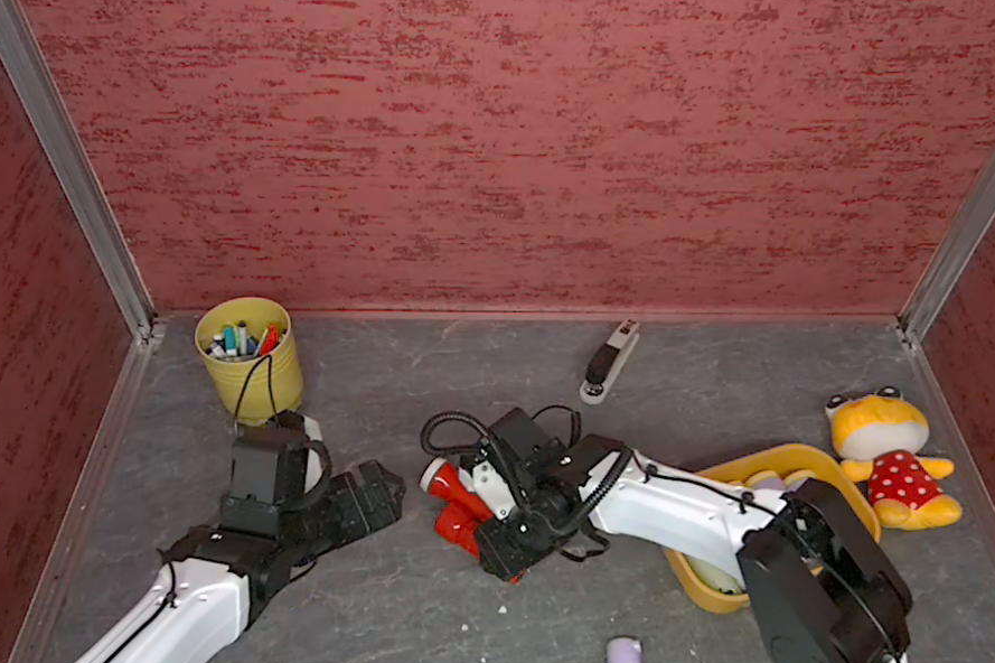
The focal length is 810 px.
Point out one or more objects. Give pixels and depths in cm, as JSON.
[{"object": "black beige stapler", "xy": [607, 363], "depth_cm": 111.7}]
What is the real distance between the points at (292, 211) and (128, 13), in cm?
29.9
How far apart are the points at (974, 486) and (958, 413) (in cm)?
11.9
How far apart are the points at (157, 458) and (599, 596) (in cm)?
60.1
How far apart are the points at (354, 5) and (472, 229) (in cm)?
33.8
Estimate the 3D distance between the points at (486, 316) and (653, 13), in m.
0.50
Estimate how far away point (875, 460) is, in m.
1.01
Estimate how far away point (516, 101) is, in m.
0.98
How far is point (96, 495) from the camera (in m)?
1.06
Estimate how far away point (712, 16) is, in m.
0.90
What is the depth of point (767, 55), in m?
0.94
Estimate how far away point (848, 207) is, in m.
1.11
